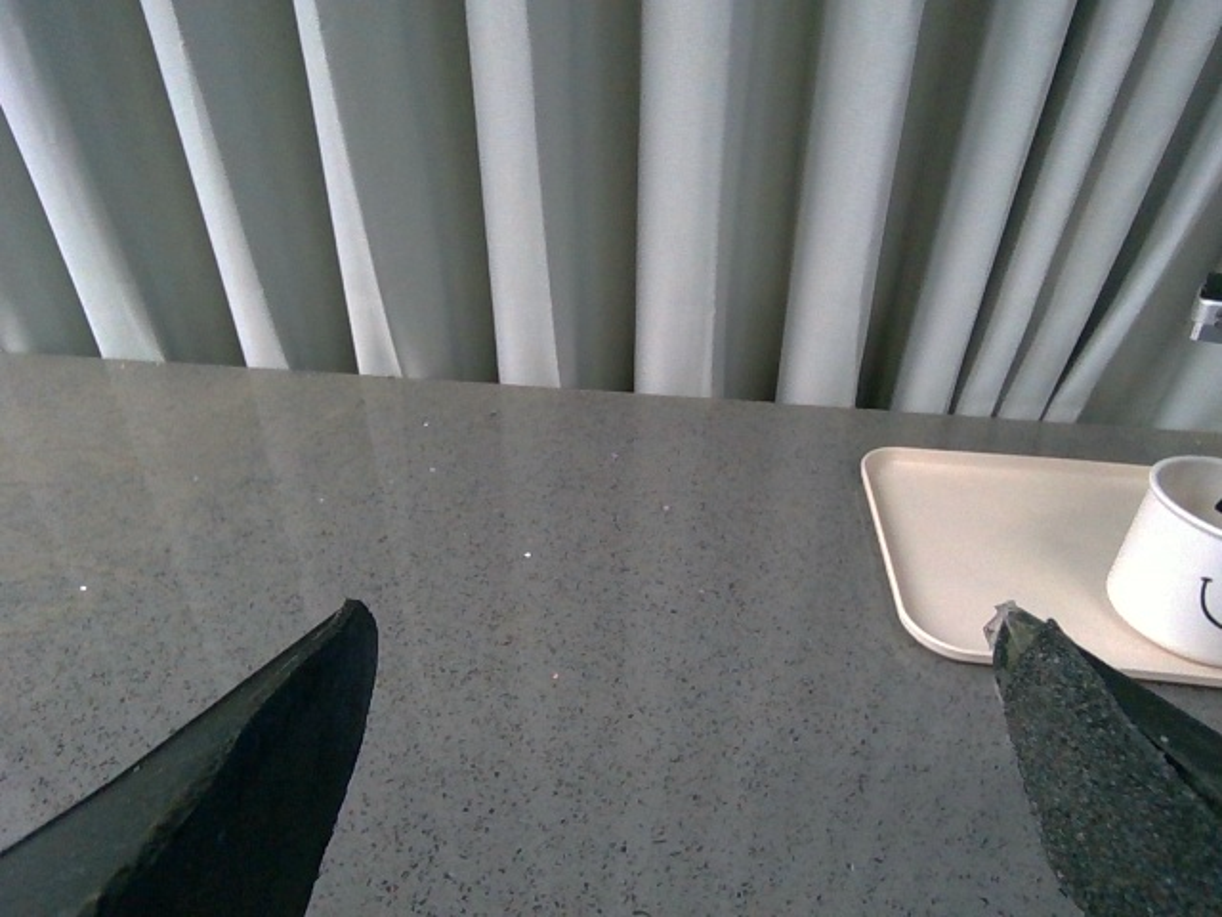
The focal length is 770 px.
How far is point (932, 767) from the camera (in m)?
0.36
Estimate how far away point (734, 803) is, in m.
0.35
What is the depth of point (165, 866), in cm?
6.0
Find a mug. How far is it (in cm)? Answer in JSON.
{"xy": [1175, 562], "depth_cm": 39.3}
